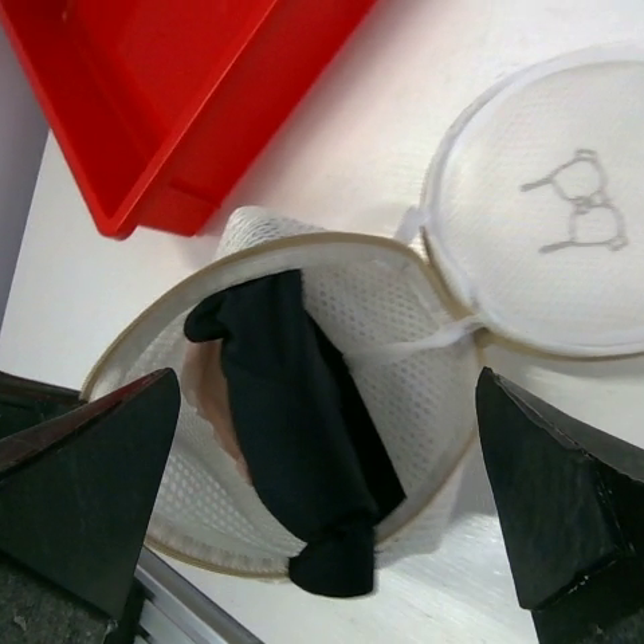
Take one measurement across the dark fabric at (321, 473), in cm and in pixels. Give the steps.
Actual span ~ 11.9 cm
Opposite edges: (240, 286), (371, 589)
Apparent span = sqrt((371 - 240)**2 + (589 - 286)**2) = 330 px
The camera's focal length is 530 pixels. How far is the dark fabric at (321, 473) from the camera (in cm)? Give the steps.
Distance from the camera = focal length * actual span / apparent span = 530 * 11.9 / 330 = 19.1 cm
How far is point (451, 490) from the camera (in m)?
0.22
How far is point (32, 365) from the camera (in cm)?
56.3
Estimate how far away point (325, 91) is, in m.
0.38
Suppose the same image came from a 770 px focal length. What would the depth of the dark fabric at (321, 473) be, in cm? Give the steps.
Distance from the camera = focal length * actual span / apparent span = 770 * 11.9 / 330 = 27.8 cm
